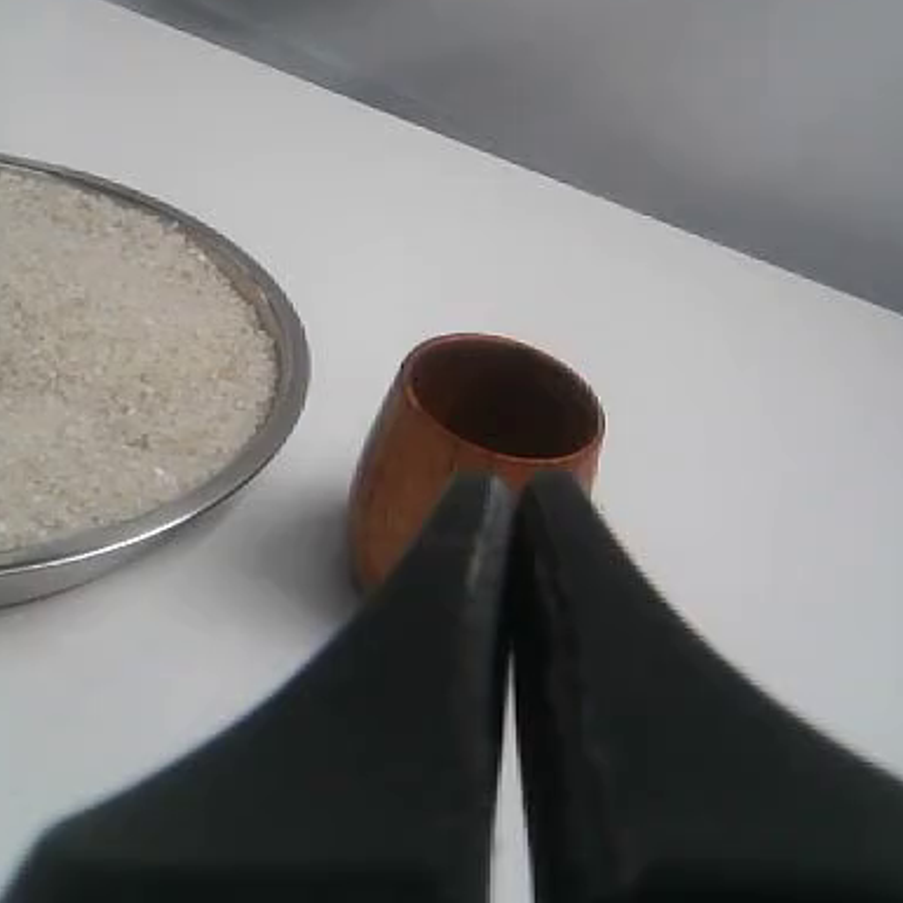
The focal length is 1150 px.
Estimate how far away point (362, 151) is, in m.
0.675
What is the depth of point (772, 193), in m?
0.806
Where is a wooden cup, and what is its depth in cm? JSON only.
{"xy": [479, 404], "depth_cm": 39.3}
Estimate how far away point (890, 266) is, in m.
0.804
